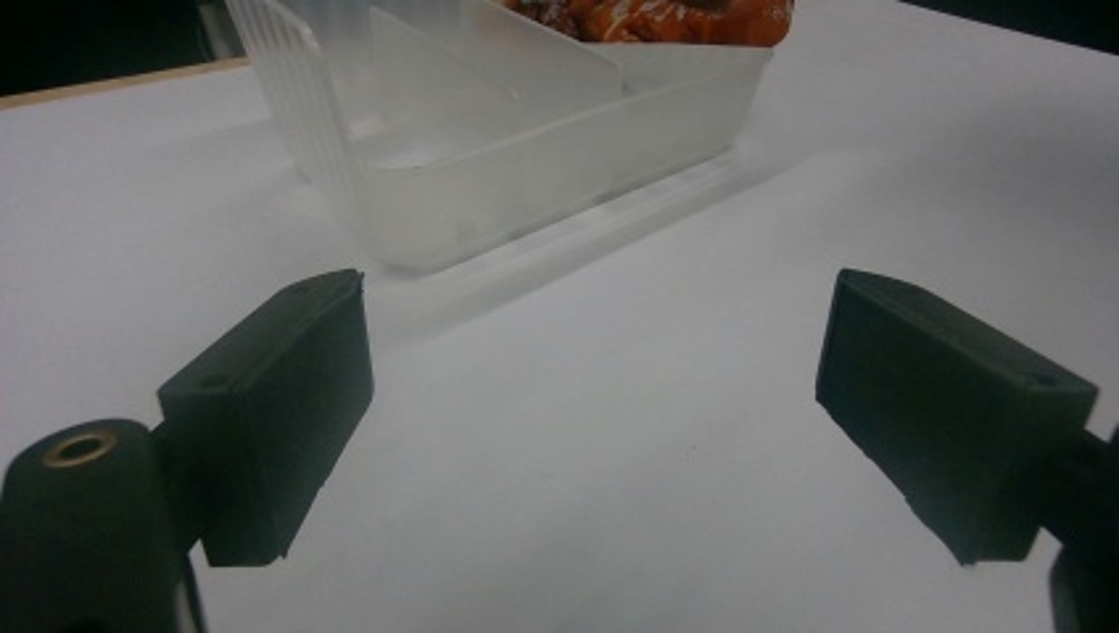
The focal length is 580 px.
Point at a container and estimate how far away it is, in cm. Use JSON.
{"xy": [529, 146], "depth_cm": 22.3}
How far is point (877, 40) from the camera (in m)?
0.51
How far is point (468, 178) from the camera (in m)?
0.22
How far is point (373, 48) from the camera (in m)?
0.31
